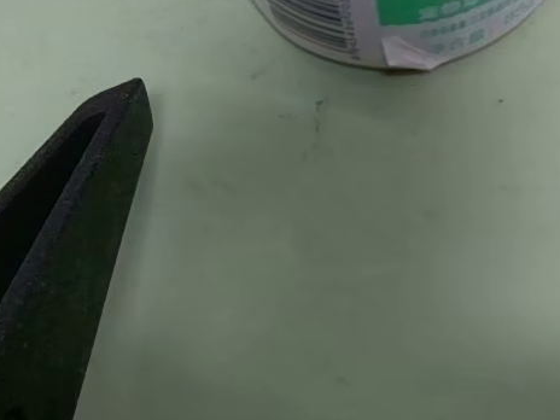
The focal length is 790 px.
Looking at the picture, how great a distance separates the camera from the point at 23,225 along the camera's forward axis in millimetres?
96

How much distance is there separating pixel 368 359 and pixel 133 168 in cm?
4.6

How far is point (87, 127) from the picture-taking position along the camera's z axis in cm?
11.1

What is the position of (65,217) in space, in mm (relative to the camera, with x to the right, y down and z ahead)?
(-24, 1, 94)

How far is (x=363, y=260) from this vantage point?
0.123 metres

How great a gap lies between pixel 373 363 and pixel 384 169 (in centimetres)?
3.1

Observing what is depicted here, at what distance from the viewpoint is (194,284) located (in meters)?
0.127

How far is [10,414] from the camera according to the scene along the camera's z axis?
7.9cm

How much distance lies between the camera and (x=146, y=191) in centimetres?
13.5

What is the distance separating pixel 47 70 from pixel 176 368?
6.2cm

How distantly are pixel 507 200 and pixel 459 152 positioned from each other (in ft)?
0.038

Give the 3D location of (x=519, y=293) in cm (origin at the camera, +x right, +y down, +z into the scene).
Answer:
(3.6, 1.3, 11.7)

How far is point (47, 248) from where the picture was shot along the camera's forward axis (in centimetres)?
8.9

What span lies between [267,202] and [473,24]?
4.4 centimetres

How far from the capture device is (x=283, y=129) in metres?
0.134

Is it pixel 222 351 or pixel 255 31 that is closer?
pixel 222 351

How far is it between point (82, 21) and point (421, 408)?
0.309ft

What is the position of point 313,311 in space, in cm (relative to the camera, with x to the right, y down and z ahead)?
(0.5, 1.5, 12.2)

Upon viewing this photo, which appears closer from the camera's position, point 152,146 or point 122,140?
point 122,140

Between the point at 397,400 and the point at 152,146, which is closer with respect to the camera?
the point at 397,400

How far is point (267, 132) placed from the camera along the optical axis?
0.135 meters
